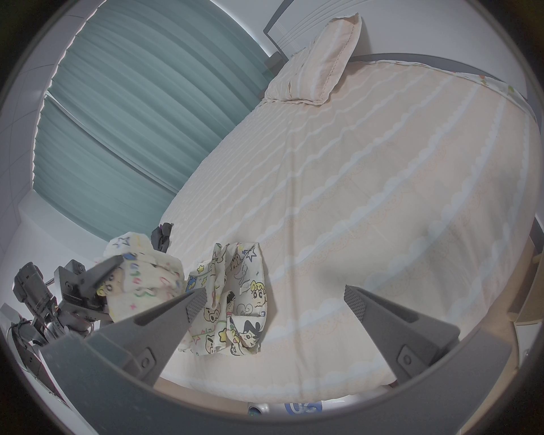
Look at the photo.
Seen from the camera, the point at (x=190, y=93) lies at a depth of 38.8 inches.
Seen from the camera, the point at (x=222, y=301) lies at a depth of 8.5 inches.
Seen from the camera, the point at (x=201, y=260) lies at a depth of 14.5 inches.
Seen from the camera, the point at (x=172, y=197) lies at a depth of 62.3 inches.
